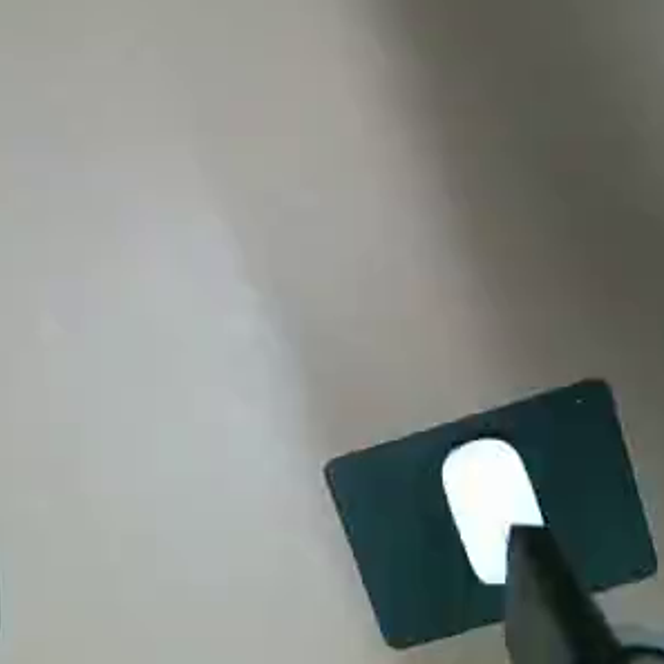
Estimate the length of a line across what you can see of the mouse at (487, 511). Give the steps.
True size ≈ 6.0 cm
Endpoints: (456, 523), (536, 493)
Size in the image = sqrt((536 - 456)^2 + (523 - 493)^2) = 85 px
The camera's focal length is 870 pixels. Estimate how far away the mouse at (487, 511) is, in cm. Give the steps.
Distance from the camera = focal length * true size / size in the image = 870 * 6.0 / 85 = 61.4 cm
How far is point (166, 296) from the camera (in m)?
0.59
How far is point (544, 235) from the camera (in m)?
0.58
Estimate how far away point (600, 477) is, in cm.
61.5
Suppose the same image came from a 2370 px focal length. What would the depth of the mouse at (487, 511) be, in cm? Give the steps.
Distance from the camera = focal length * true size / size in the image = 2370 * 6.0 / 85 = 167.3 cm
